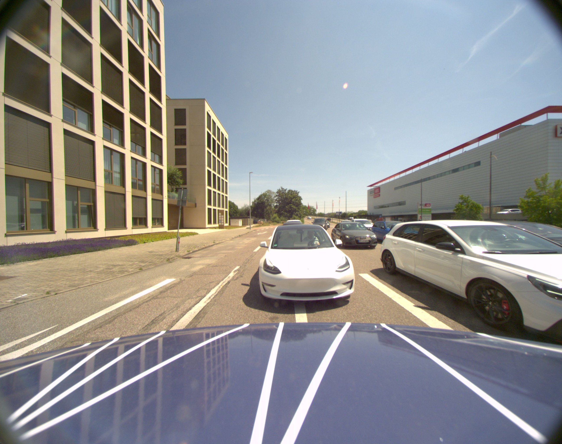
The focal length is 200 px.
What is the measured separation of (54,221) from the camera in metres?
12.0

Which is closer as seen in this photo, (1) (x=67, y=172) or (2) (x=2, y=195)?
(2) (x=2, y=195)

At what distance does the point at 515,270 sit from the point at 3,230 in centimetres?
1838

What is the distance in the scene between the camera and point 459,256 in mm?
3253

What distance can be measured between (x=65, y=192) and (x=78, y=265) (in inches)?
322

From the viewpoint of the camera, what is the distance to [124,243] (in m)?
12.3

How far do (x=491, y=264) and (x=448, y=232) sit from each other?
98 cm

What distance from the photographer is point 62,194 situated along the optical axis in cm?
1233

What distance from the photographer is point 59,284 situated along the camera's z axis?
18.8 ft

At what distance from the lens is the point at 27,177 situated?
1076cm

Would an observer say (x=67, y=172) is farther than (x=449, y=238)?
Yes

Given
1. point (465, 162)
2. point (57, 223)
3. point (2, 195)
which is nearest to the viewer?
point (2, 195)

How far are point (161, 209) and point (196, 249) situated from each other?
45.2ft

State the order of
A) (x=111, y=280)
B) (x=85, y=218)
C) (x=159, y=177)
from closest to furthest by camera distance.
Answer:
(x=111, y=280) → (x=85, y=218) → (x=159, y=177)

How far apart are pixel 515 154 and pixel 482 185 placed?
12.1 metres

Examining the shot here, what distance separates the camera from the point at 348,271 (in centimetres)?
370

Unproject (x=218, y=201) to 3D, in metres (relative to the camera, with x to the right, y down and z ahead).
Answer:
(-13.32, -4.76, 41.08)

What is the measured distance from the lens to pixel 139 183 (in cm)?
2343

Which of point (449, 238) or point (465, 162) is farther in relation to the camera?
point (465, 162)

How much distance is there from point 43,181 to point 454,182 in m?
108

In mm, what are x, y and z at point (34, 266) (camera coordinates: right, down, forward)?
(-9464, 1623, 7533)

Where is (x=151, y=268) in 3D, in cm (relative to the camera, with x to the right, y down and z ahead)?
(-534, 179, 808)

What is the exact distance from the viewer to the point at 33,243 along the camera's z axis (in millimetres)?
10931
